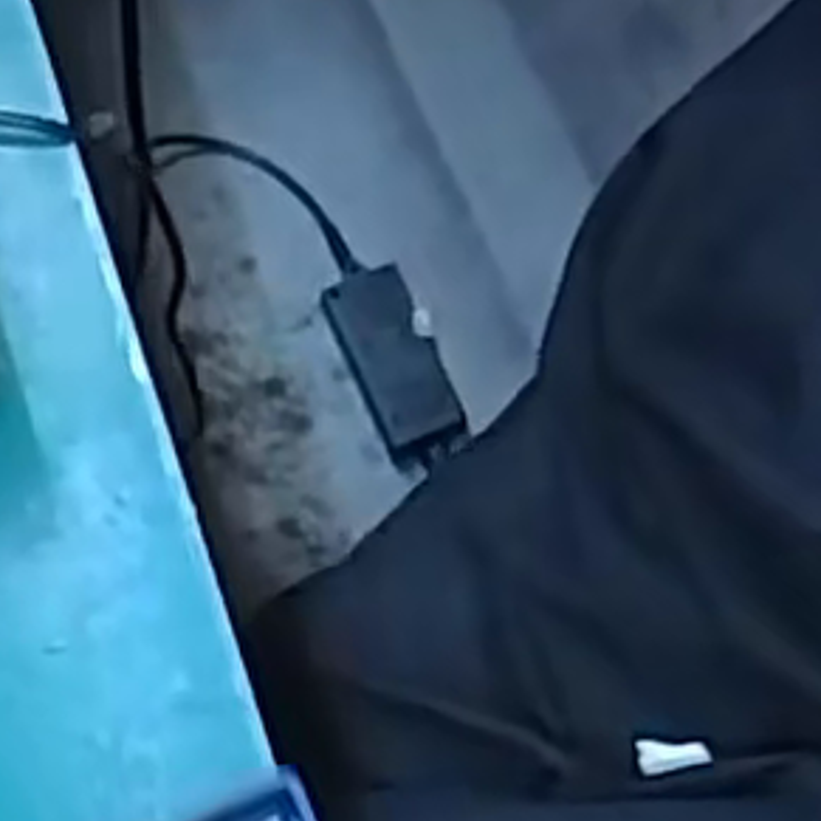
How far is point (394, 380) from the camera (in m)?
1.12
